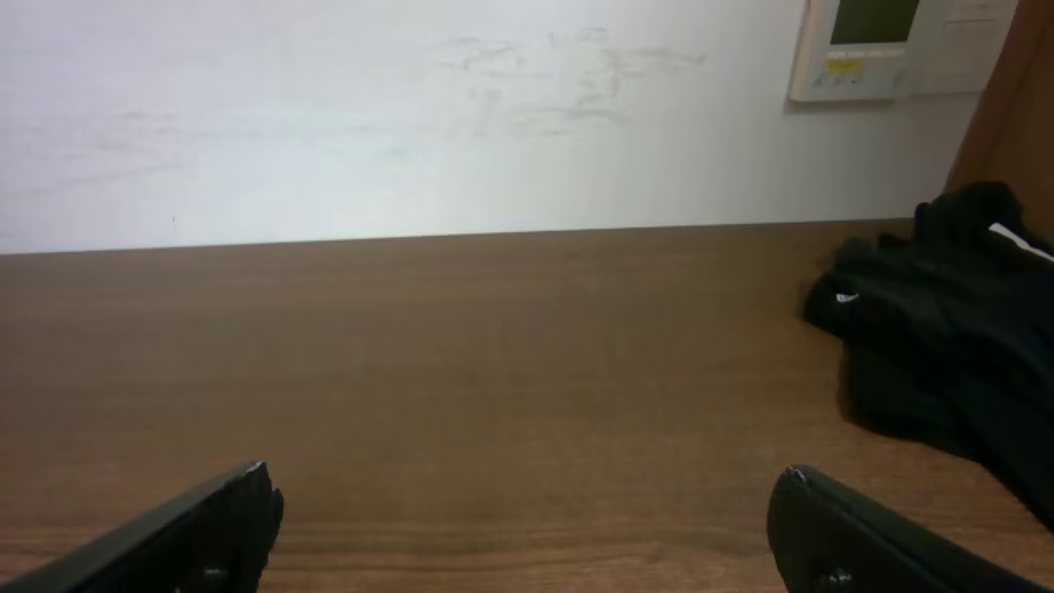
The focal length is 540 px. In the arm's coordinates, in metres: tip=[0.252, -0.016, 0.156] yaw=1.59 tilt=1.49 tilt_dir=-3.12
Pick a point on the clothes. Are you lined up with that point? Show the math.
Clothes: at (946, 313)
Going straight down, the gripper lands: below the image
Error right in the image ≈ 0.310 m
Error up in the image ≈ 0.274 m
Image right, in the arm's axes = (cos(yaw), sin(yaw)) = (cos(1.59), sin(1.59)) = (-0.019, 1.000)
Image up, in the arm's axes = (-sin(yaw), cos(yaw)) = (-1.000, -0.019)
Move = error right * image right + error up * image up = 0.310 * (-0.019, 1.000) + 0.274 * (-1.000, -0.019) = (-0.280, 0.305) m
New position = tip + move = (0.252, -0.016) + (-0.280, 0.305) = (-0.028, 0.289) m
Length of the move = sqrt((-0.280)^2 + 0.305^2) = 0.414 m
Lined up (within 0.02 m)? 0.414 >= 0.02, so no
